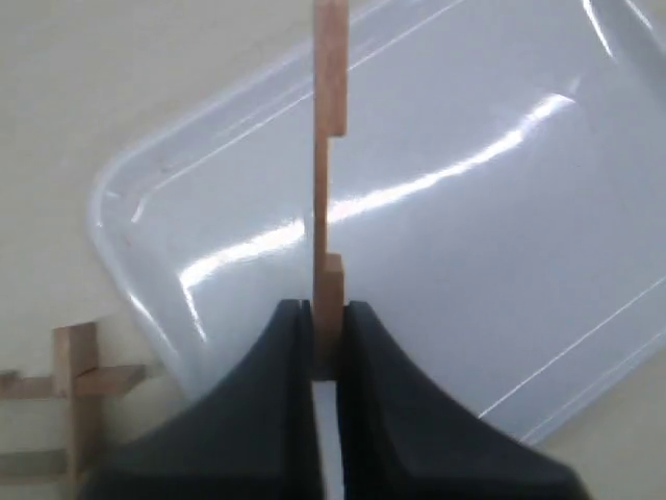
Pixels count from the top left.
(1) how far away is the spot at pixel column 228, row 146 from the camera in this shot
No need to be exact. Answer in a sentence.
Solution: The distance from the camera to the spot at pixel column 228, row 146 is 9 inches.
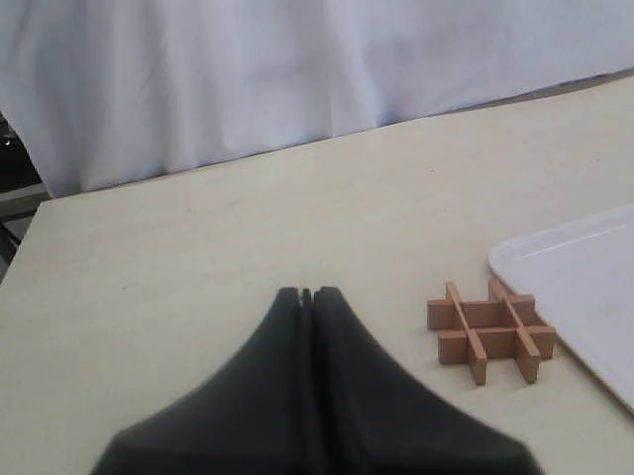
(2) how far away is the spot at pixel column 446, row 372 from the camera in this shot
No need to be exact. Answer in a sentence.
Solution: The distance from the camera to the spot at pixel column 446, row 372 is 13 inches.
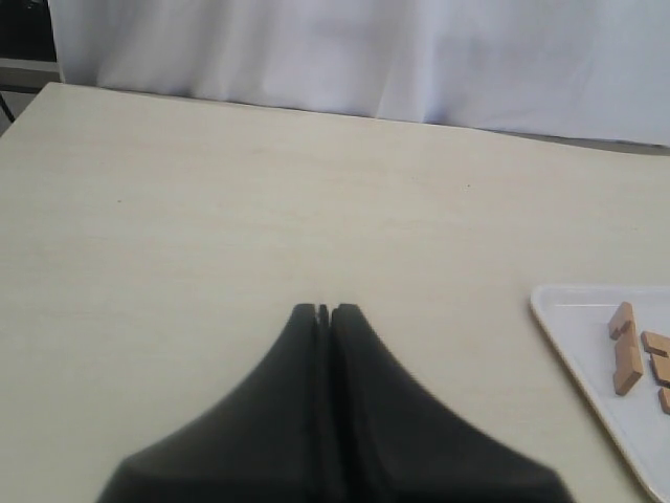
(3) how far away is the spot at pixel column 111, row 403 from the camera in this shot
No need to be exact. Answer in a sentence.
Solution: The distance from the camera to the spot at pixel column 111, row 403 is 12 inches.
